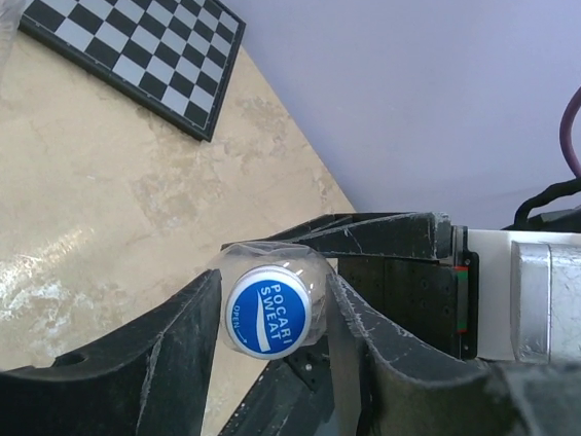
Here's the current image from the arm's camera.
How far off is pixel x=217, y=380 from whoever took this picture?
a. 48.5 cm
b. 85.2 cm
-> a
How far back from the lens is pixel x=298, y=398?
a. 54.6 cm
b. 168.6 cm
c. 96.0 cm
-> a
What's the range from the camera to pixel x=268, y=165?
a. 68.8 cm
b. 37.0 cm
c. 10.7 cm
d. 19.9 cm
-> a
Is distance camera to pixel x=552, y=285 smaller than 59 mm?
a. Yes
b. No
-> b
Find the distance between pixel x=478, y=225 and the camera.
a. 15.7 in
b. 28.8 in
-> b
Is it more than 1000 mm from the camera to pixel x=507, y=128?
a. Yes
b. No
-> b
